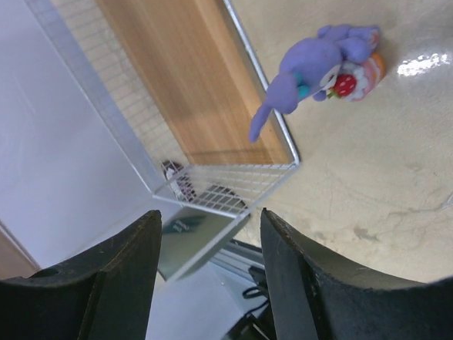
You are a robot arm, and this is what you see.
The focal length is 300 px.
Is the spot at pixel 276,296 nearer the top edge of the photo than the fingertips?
No.
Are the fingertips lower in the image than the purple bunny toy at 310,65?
Yes.
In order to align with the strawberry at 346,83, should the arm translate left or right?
Easy: right.
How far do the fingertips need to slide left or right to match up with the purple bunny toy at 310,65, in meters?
Something like 0.051 meters to the right.
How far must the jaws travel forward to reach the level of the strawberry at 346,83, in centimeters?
The strawberry at 346,83 is 6.8 centimeters ahead.
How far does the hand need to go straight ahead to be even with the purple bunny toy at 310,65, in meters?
Looks like 0.061 meters.
